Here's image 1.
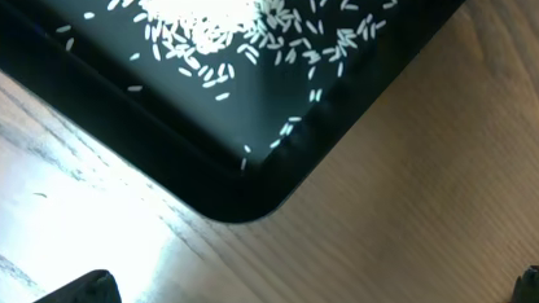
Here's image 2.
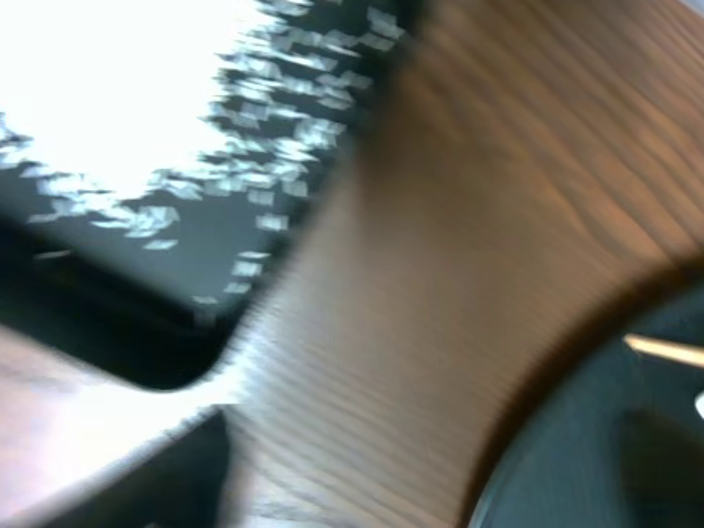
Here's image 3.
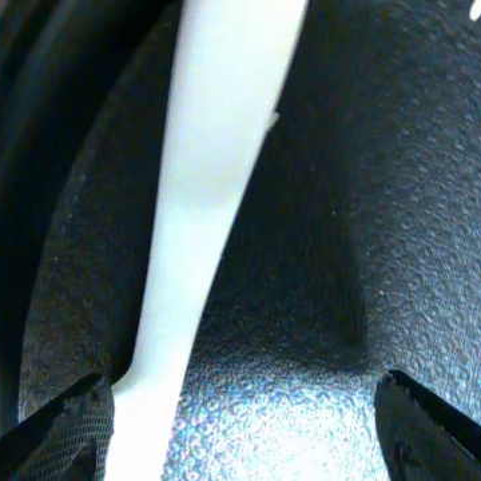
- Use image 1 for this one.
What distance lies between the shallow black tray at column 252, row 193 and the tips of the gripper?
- 10.8 cm.
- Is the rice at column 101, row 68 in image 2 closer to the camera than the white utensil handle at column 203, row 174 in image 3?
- No.
